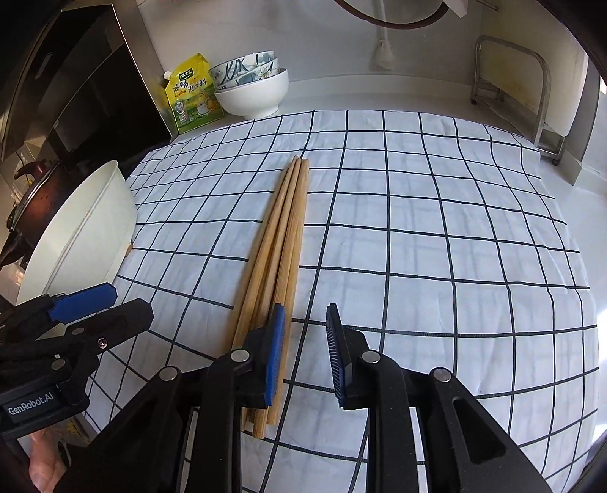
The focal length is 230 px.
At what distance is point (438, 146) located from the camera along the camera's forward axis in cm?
21.6

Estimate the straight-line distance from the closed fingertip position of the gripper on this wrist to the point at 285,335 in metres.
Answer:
0.02

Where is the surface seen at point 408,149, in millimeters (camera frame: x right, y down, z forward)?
(116, -122, 222)

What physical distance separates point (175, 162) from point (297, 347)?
35.4 cm

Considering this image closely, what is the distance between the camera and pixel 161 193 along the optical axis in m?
0.28

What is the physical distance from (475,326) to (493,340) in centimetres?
1.7

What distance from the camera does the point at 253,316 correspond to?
142 millimetres

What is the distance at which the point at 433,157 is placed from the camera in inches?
8.20

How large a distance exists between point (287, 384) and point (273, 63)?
41.7cm

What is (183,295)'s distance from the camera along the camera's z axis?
169mm

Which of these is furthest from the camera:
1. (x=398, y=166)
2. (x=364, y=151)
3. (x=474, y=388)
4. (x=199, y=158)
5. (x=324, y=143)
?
(x=199, y=158)

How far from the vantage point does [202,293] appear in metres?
0.17

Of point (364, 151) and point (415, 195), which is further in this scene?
point (364, 151)

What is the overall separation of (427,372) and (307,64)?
0.50m

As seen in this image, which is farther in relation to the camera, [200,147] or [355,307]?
[200,147]

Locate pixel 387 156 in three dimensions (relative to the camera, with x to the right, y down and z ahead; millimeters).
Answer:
(87, -108, 220)

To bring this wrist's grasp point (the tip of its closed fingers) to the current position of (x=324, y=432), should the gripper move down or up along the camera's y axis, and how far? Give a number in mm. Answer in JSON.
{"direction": "down", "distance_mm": 58}

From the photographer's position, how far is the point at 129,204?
0.22m

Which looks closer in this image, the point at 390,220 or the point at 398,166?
the point at 390,220

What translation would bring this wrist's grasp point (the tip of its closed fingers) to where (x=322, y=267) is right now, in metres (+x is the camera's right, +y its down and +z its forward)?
(0.011, -0.030, 0.030)

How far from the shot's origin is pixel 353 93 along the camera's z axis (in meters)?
0.37

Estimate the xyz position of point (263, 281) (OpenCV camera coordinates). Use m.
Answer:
(-0.028, 0.016, 0.155)

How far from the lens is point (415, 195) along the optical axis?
18.1cm

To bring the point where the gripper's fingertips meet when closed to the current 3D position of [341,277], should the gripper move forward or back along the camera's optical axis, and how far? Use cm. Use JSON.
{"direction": "forward", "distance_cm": 2.3}

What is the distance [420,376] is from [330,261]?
0.338 ft

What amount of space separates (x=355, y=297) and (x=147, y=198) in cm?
32.5

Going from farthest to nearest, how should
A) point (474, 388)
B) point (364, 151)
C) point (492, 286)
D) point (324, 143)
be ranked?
point (324, 143), point (364, 151), point (492, 286), point (474, 388)
